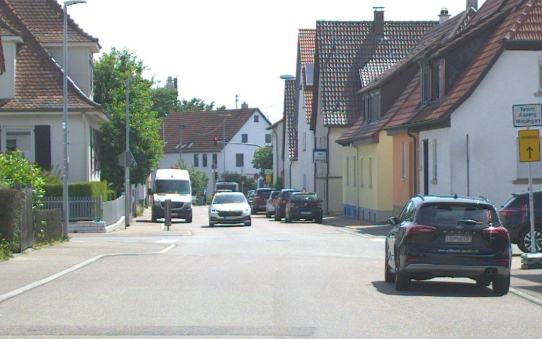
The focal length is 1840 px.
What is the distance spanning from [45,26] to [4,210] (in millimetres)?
35087

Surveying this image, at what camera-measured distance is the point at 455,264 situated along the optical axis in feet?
91.4

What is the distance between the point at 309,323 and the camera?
2149 centimetres

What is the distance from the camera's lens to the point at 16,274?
31543mm

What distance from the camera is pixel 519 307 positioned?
2553cm

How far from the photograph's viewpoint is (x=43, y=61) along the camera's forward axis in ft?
226

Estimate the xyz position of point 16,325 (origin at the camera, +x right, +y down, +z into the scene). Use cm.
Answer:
(-287, 175, 2087)

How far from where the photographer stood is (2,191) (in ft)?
124

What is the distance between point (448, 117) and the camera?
60.8 m

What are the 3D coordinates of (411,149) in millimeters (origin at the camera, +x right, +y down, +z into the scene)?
(5587, -809, 73349)

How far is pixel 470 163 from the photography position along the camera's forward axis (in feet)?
194

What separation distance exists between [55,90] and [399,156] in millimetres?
17833

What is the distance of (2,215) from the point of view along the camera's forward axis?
3761 centimetres

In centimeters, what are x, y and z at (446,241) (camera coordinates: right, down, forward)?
(267, 109, 2785)

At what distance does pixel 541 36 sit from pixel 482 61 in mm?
5146

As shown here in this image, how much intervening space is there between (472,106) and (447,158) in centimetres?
440

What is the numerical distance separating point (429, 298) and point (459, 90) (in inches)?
1487
